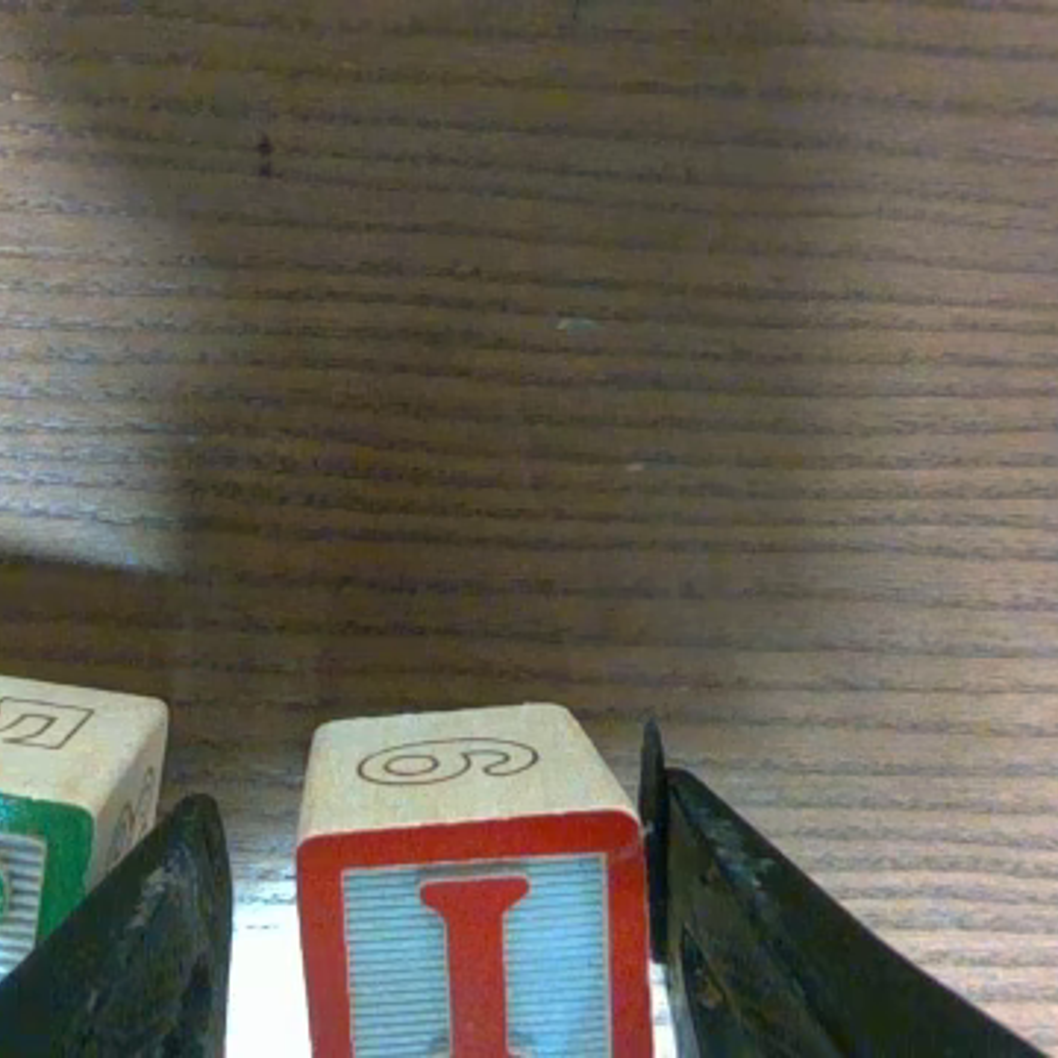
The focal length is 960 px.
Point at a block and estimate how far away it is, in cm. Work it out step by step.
Location: (468, 850)
Edges: (297, 893), (641, 879)
Size in the image = sqrt((641 - 297)^2 + (893 - 879)^2) = 344 px
True size ≈ 2.9 cm
Depth = focal length * true size / size in the image = 960 * 2.9 / 344 = 8.1 cm
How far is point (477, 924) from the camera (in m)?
0.080
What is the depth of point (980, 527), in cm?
11.1
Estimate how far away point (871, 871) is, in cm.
11.5
